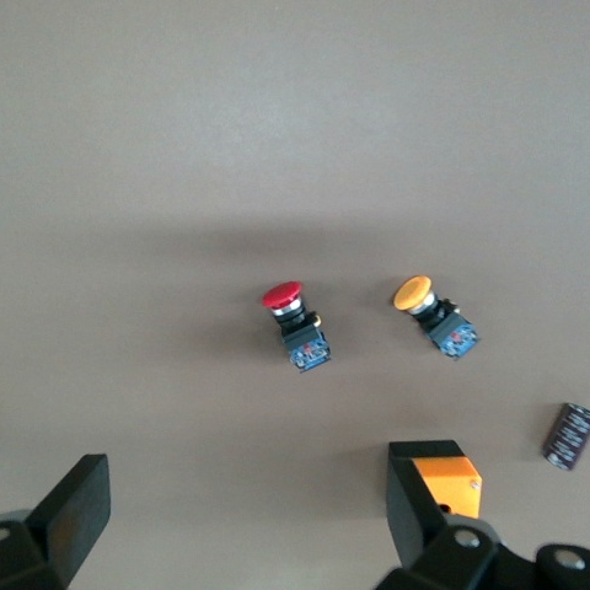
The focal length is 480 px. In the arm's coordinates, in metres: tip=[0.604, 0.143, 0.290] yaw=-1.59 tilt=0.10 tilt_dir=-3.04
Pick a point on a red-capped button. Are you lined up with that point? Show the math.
Red-capped button: at (283, 294)
Spot straight below the gripper: (265, 297)
Offset right in the image ≈ 0.016 m
Offset up in the image ≈ 0.004 m
Image right, in the arm's axes = (cos(yaw), sin(yaw)) = (cos(-1.59), sin(-1.59)) = (-0.019, -1.000)
Image up, in the arm's axes = (-sin(yaw), cos(yaw)) = (1.000, -0.019)
Move = offset right × image right + offset up × image up = 0.016 × (-0.019, -1.000) + 0.004 × (1.000, -0.019) = (0.004, -0.016) m
Target = tip + move = (0.604, 0.143) + (0.004, -0.016) = (0.608, 0.127) m
Distance to move = √(0.004² + (-0.016)²) = 0.016 m
Lined up (within 0.02 m)? 0.016 < 0.02, so yes
